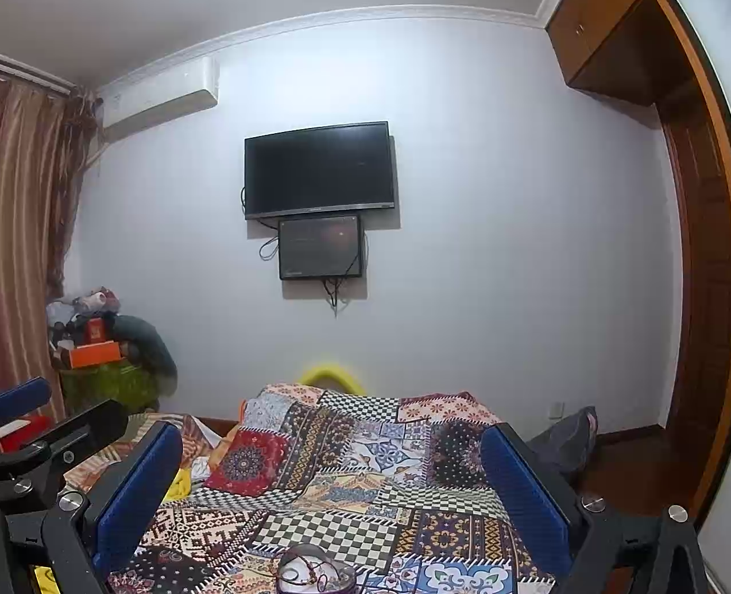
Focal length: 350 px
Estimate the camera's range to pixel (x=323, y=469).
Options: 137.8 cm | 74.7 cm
74.7 cm
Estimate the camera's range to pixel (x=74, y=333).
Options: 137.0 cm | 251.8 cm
137.0 cm
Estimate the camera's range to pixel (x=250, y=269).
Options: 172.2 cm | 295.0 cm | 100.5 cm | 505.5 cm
172.2 cm
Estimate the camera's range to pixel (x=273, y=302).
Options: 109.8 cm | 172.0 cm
172.0 cm
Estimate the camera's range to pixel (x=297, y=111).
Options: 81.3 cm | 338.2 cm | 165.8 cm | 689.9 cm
165.8 cm
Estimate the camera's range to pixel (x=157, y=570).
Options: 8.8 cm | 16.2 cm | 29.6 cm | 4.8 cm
29.6 cm
